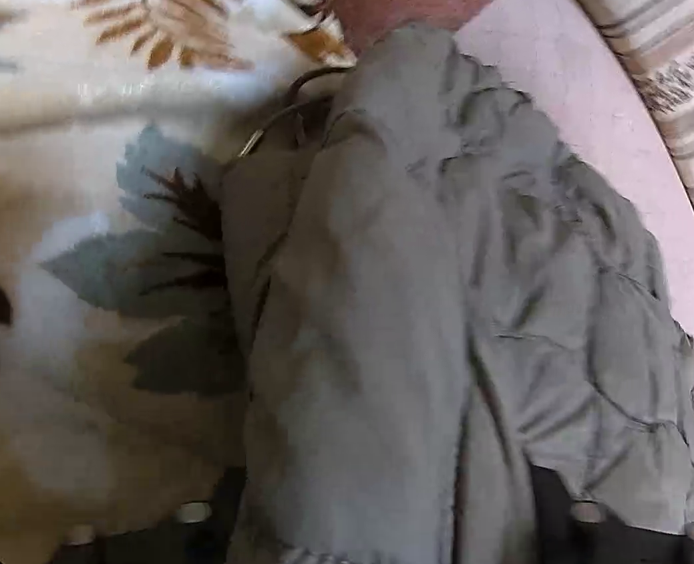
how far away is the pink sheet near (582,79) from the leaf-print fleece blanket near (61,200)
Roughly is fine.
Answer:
42cm.
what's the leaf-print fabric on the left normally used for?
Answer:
keeping warm or covering a bed
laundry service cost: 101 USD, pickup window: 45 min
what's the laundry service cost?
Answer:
The laundry service cost is 101 USD.
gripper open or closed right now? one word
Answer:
open
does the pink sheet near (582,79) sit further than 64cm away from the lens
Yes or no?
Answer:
No.
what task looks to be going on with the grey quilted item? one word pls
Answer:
folding
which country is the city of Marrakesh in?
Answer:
Morocco
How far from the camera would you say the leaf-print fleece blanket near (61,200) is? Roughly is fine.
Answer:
12cm.
